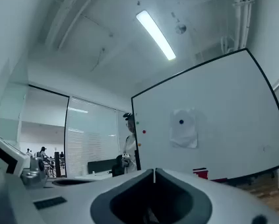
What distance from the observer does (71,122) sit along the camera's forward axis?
1.925 m

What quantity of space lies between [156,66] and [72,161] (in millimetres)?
3481

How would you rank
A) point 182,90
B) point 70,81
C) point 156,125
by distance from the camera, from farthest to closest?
1. point 70,81
2. point 156,125
3. point 182,90

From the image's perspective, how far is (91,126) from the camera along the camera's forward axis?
2.228 meters

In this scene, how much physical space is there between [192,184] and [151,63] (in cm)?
350.1

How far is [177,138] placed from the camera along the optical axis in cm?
69.3

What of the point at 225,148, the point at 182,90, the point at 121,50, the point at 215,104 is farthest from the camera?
the point at 121,50

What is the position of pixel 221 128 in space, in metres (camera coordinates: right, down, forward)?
(0.524, 0.104, 0.508)

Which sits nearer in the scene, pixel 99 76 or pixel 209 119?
pixel 209 119

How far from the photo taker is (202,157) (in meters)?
0.544

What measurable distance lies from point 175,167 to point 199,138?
281 mm

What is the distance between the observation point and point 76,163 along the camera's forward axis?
166.5 centimetres

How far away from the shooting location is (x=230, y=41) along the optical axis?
1537mm

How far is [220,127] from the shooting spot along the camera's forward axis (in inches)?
20.29

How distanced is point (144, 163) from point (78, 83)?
2.561 m

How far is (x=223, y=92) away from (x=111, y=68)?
331.9 cm

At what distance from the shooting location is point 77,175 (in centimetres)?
156.5

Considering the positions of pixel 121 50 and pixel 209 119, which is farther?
pixel 121 50

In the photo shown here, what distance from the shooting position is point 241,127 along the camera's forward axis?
42.3 centimetres

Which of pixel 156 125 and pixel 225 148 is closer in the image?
pixel 225 148

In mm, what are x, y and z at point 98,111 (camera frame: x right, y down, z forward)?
(-1046, -25, 2507)

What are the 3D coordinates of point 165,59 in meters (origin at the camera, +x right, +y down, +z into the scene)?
(0.786, -1.693, 2.968)

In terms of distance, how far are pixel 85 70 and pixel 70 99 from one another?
1.066 meters
